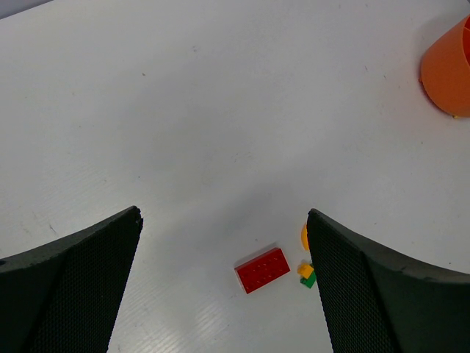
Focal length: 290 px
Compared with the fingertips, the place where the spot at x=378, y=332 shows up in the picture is lower.
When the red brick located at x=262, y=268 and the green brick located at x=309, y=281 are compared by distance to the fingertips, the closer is the red brick.
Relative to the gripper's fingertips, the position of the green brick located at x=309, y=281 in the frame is lower.
